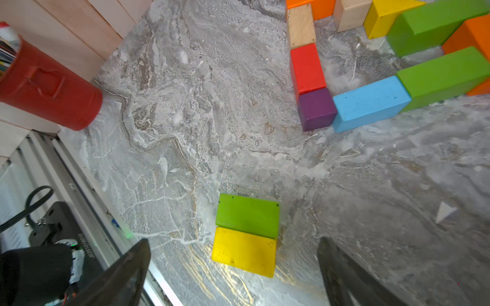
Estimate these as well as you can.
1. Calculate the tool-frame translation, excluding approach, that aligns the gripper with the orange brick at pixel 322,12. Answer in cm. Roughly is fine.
The in-plane displacement from the gripper axis to the orange brick at pixel 322,12 amounts to 11 cm right and 14 cm up.
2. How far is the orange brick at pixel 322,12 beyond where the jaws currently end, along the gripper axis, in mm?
221 mm more.
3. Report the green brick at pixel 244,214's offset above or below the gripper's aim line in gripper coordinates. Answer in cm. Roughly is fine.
For the arm to point straight at the green brick at pixel 244,214, its up/down shift in the tool frame is 4 cm down.
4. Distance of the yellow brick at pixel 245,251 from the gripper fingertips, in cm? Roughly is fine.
Distance is 7 cm.
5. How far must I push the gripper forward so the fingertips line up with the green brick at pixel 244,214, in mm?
59 mm in the pointing direction.
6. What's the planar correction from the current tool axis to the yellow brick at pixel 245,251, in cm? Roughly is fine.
It's 1 cm right and 6 cm down in the gripper's frame.
